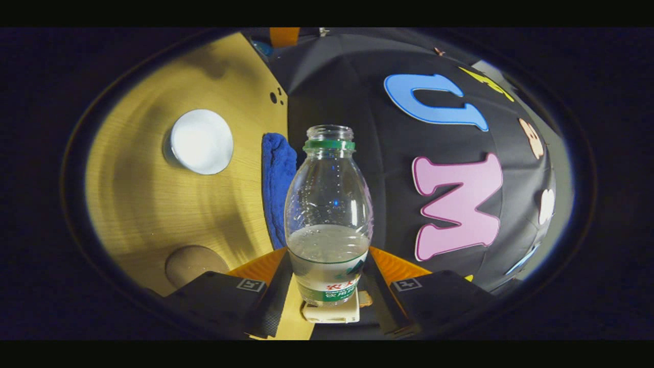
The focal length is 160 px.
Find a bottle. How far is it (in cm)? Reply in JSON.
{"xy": [328, 211], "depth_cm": 9.6}
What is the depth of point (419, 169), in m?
0.426
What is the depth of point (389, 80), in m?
0.383
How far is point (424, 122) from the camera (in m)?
0.408
